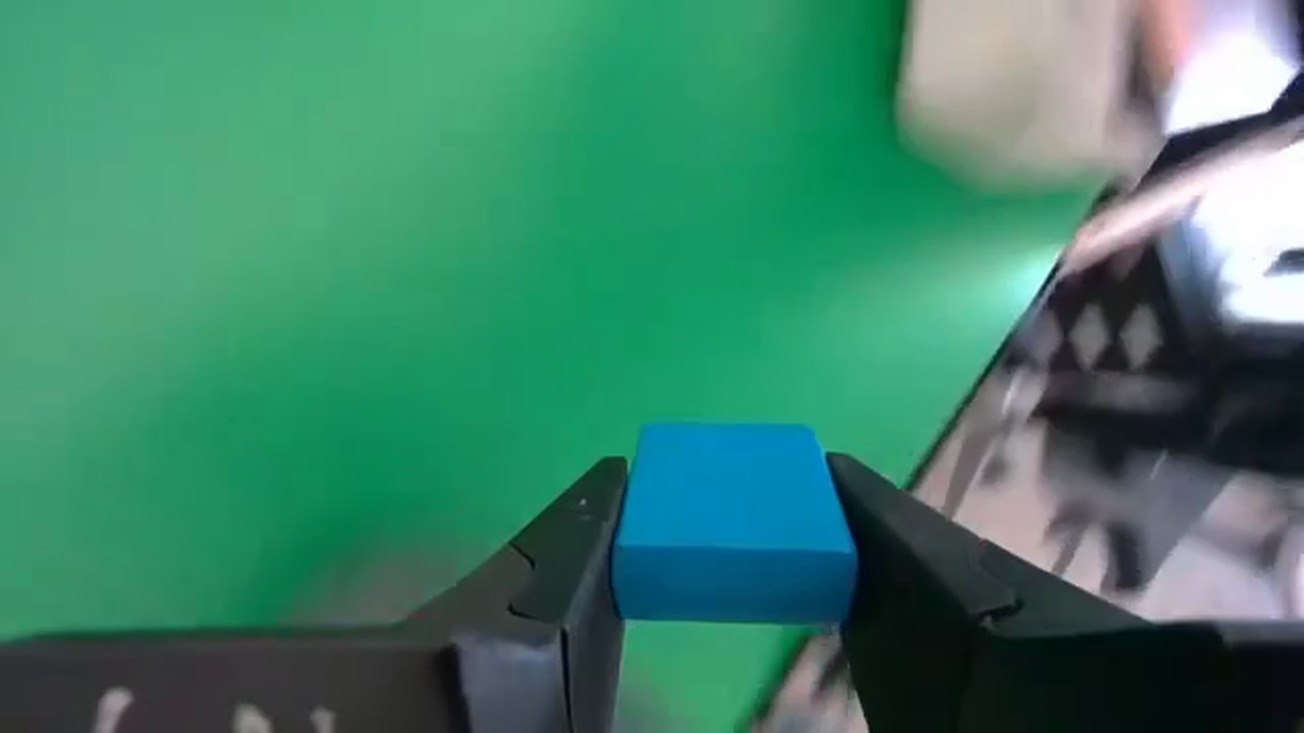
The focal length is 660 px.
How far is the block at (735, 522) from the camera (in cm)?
8.2
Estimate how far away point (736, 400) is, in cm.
31.7
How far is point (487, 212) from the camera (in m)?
0.249
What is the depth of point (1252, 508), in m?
0.953
